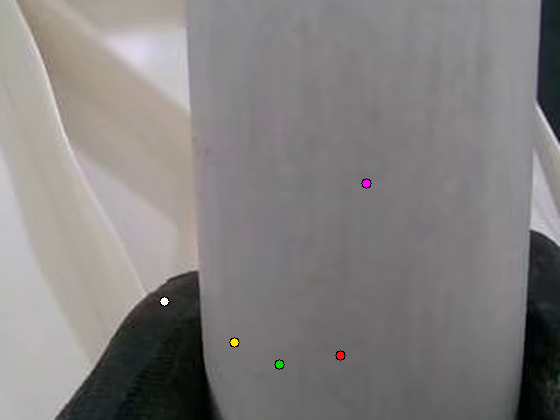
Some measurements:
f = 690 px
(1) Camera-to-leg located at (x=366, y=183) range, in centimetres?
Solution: approx. 6.0cm
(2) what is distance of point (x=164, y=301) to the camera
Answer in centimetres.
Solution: approx. 7.7cm
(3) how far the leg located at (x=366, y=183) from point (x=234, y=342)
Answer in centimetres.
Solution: approx. 2.0cm
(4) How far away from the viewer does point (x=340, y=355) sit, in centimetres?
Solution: approx. 6.1cm
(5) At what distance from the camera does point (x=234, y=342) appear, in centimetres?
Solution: approx. 6.6cm
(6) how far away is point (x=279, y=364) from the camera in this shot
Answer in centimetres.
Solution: approx. 6.3cm
